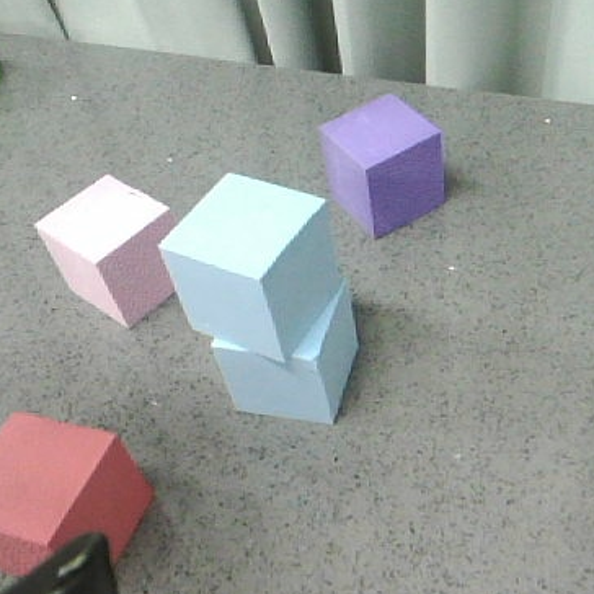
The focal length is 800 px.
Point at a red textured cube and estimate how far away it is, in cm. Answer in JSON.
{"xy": [49, 480], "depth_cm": 37.8}
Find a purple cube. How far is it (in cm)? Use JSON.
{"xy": [384, 149], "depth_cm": 51.4}
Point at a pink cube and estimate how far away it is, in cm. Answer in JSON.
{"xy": [101, 235], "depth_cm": 48.5}
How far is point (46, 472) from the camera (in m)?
0.381
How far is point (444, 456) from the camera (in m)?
0.437
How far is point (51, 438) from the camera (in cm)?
39.3
